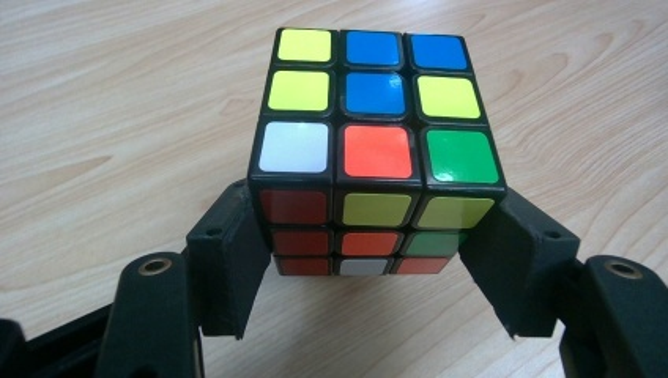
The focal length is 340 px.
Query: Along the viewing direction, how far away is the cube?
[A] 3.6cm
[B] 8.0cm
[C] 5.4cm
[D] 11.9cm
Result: B
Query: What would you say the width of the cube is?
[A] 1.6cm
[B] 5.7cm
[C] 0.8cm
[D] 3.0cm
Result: B
